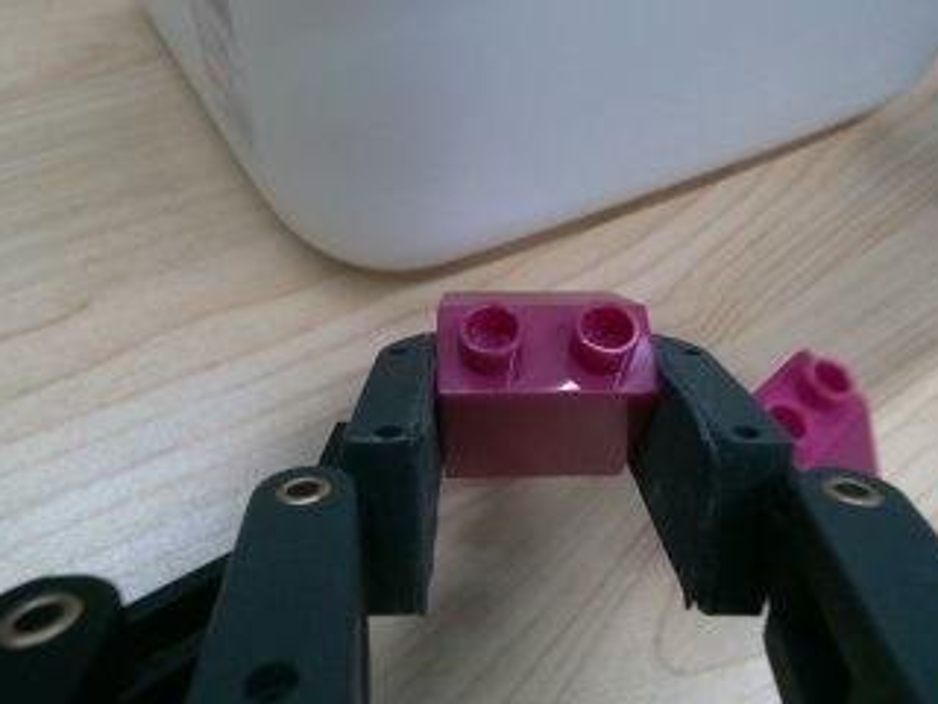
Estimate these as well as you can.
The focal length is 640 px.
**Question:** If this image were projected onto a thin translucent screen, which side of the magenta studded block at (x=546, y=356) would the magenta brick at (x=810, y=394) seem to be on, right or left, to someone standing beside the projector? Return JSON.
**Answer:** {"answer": "right"}

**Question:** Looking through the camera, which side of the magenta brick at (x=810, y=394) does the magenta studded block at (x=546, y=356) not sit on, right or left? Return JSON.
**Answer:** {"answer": "right"}

